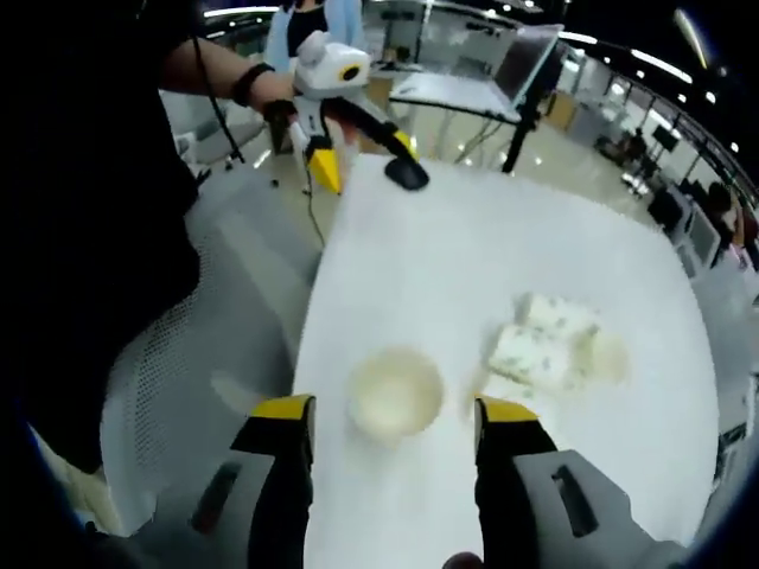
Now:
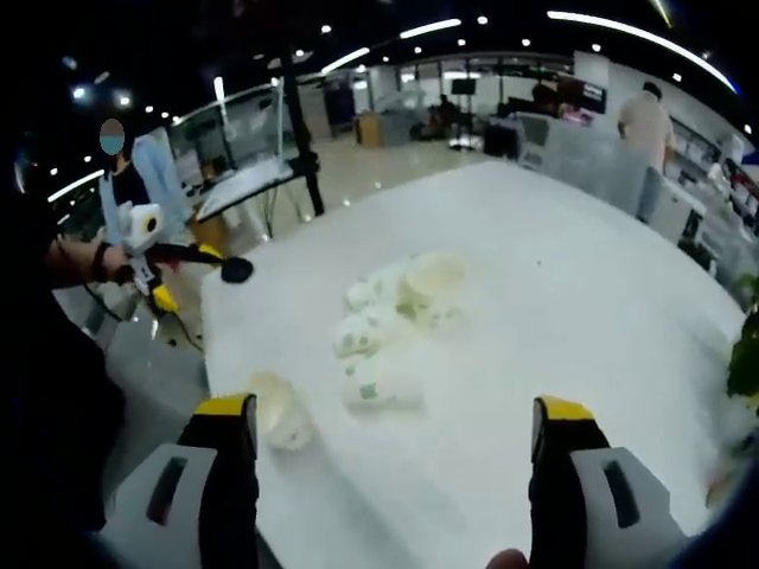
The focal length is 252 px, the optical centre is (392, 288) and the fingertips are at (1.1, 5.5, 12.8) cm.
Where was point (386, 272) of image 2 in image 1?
[575, 310]
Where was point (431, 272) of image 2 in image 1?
[609, 351]
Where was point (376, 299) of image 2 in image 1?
[554, 334]
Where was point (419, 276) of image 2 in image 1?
[602, 347]
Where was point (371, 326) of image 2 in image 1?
[542, 366]
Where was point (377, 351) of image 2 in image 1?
[534, 392]
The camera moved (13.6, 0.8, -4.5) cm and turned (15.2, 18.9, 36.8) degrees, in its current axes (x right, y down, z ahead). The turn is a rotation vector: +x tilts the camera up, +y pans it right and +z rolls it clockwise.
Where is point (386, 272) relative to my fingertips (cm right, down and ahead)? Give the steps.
Same point in image 1: (575, 310)
Lens distortion: too large to triangulate
Estimated depth: about 34.2 cm
Right of the camera = (x - centre x) * depth / focal length = (386 - 392) * 34.2 / 252 = -0.8 cm
Down from the camera = (y - centre y) * depth / focal length = (272 - 288) * 34.2 / 252 = -2.2 cm
Offset = (right, down, depth) - fingertips = (-0.8, -2.2, 34.2) - (1.1, 5.5, 12.8) = (-1.9, -7.7, 21.4) cm
Would the fingertips close on that exact spot? no
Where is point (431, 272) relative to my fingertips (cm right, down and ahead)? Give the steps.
Same point in image 1: (609, 351)
Lens distortion: too large to triangulate
Estimated depth: about 30.4 cm
Right of the camera = (x - centre x) * depth / focal length = (431 - 392) * 30.4 / 252 = 4.7 cm
Down from the camera = (y - centre y) * depth / focal length = (272 - 288) * 30.4 / 252 = -1.9 cm
Offset = (right, down, depth) - fingertips = (4.7, -1.9, 30.4) - (1.1, 5.5, 12.8) = (3.6, -7.4, 17.6) cm
Would the fingertips close on that exact spot? no
